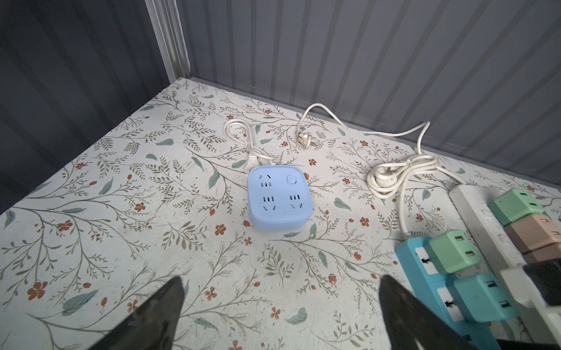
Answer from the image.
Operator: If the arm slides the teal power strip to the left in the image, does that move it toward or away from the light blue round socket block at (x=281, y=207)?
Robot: Toward
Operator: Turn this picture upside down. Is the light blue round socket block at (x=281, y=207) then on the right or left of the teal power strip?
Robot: Right
